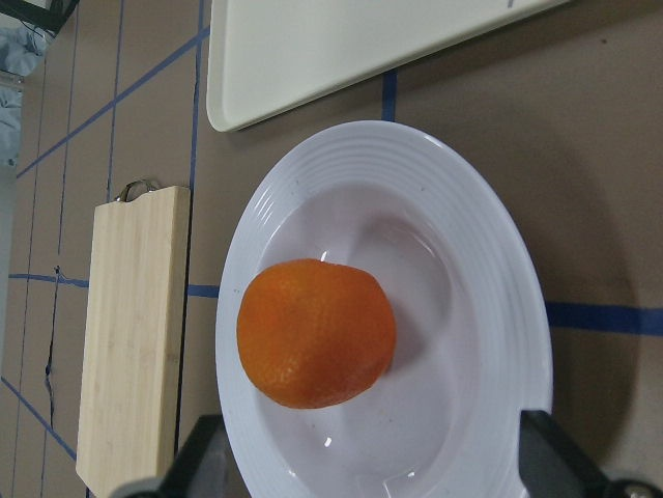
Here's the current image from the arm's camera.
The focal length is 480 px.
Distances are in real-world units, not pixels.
A straight line from the point at (41, 189) to the point at (538, 195) would be 0.966 m long.
The point at (296, 18) and the point at (399, 402) sit about 0.259 m from each other.
The straight-line distance between the point at (205, 368) and the point at (403, 312) is 0.220 m.
